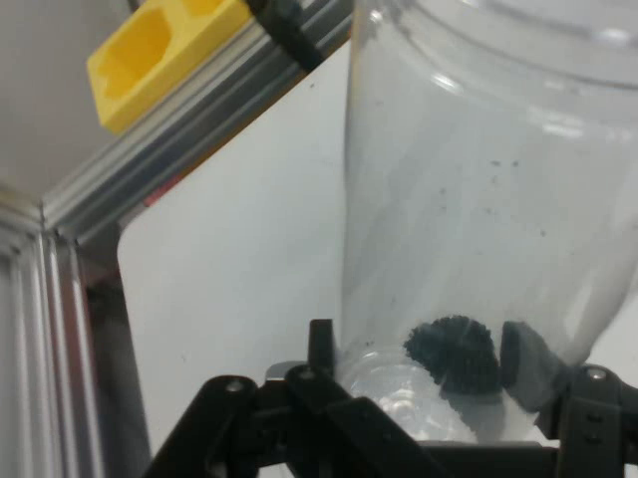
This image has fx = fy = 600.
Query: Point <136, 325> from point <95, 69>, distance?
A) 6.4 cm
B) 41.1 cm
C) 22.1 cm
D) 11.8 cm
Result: B) 41.1 cm
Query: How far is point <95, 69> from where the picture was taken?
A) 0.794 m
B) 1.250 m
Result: A) 0.794 m
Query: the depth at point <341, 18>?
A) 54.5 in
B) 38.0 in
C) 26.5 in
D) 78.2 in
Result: C) 26.5 in
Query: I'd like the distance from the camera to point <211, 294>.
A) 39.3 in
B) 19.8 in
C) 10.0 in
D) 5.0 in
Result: B) 19.8 in
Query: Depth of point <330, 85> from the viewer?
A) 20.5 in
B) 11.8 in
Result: A) 20.5 in
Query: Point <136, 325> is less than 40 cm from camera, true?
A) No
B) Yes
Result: A) No
